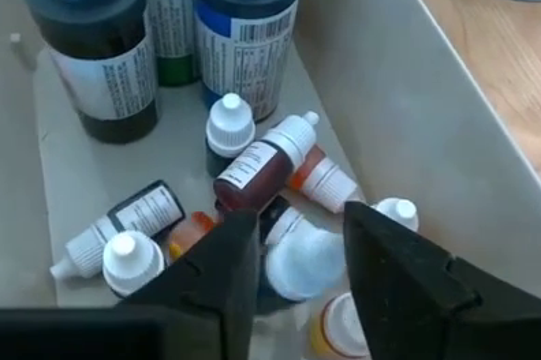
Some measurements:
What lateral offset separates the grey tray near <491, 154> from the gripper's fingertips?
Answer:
Right by 50 mm.
